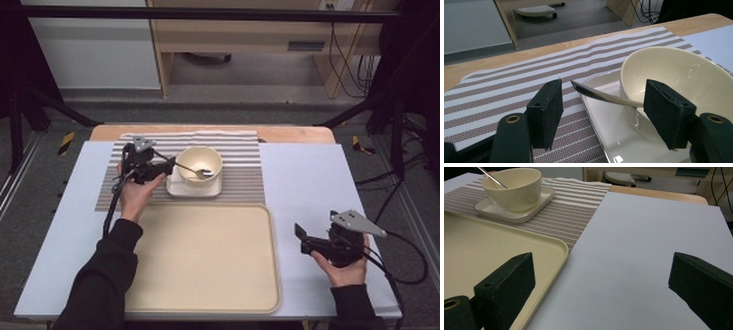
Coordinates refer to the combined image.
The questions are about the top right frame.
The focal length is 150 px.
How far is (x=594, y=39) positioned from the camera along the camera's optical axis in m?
0.342

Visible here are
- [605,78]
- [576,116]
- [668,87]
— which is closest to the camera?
[668,87]

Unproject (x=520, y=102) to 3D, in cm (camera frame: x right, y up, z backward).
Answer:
(-9.8, -2.9, -20.9)

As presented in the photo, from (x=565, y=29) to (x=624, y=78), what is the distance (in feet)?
4.783

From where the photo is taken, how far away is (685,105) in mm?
70

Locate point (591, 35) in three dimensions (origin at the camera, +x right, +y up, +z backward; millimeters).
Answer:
(26, 454, -1435)

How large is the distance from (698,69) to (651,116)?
0.133 m

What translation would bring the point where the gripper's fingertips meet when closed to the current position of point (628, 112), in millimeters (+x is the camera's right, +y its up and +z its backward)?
(31, -24, -37)

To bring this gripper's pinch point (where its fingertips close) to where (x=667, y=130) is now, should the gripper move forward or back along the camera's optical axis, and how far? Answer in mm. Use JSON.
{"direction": "back", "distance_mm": 36}

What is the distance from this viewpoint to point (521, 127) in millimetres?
60

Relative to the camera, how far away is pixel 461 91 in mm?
220

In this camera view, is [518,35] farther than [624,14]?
No

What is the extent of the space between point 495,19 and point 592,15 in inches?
39.93

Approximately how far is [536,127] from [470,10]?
1262 mm

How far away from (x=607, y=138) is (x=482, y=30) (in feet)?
4.184

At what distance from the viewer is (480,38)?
1104 millimetres

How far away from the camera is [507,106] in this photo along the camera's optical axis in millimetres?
205

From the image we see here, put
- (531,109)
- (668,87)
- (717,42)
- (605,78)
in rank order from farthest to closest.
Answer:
1. (717,42)
2. (605,78)
3. (668,87)
4. (531,109)

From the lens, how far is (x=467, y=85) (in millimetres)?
229

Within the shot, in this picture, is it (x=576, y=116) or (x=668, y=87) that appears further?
(x=576, y=116)

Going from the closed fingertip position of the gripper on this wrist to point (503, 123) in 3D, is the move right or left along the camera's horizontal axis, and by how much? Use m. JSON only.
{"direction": "left", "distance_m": 0.046}

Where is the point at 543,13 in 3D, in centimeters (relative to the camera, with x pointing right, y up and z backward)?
(-46.8, 69.6, -150.8)

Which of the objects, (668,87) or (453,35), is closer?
(668,87)

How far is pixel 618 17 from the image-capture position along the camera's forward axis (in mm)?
1684

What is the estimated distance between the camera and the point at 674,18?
1.271 m

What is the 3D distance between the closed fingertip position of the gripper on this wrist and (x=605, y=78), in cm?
11.7

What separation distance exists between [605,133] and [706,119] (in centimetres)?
13.1
